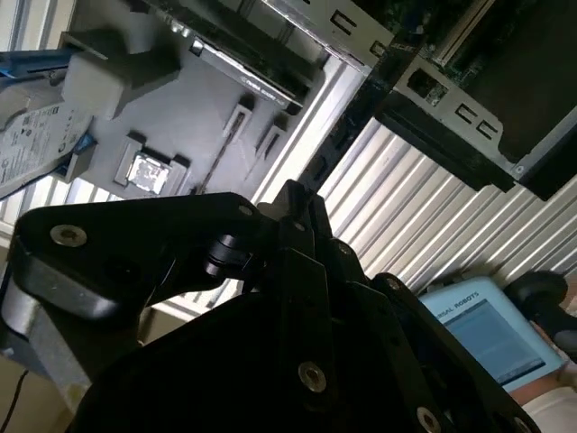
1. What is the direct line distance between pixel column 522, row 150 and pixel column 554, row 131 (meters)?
0.017 m.
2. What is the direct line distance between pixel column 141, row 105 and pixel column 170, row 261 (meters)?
0.284 m.
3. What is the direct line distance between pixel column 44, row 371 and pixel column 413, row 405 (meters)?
0.073 m.
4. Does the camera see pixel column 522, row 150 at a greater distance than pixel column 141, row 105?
No.
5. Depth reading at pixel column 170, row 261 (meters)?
0.091 m.
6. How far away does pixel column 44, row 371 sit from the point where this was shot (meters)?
0.073 m.
